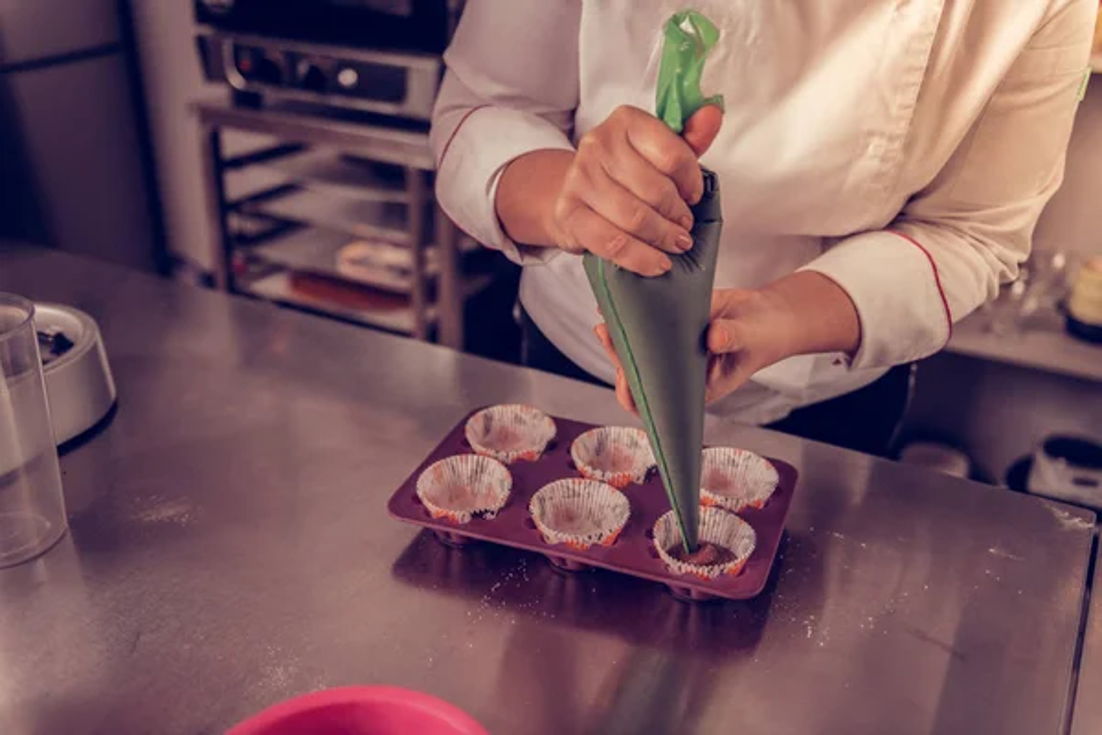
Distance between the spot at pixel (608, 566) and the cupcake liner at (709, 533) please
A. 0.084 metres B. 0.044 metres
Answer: A.
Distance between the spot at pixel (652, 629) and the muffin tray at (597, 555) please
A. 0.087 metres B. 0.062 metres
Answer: B.
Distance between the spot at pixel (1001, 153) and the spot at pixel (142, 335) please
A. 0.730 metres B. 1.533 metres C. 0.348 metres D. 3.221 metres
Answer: A.
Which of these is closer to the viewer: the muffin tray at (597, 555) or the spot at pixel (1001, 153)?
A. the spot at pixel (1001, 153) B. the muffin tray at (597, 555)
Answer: B.
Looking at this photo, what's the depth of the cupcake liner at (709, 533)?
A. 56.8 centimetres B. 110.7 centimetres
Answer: B.
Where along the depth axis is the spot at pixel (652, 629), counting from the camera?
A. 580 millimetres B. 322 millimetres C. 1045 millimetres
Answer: C.
